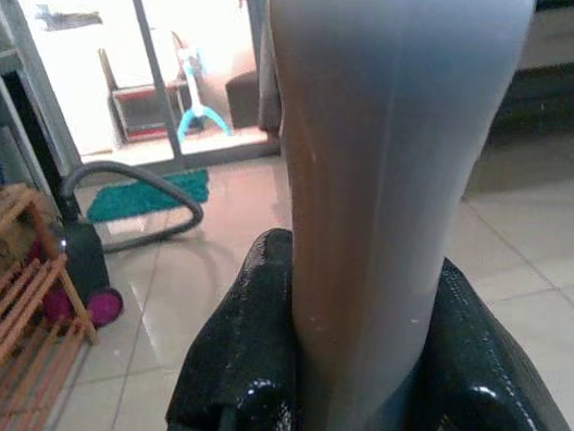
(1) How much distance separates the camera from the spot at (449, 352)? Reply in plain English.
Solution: The distance between the lens and the spot at (449, 352) is 0.060 meters.
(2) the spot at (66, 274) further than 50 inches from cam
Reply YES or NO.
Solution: NO
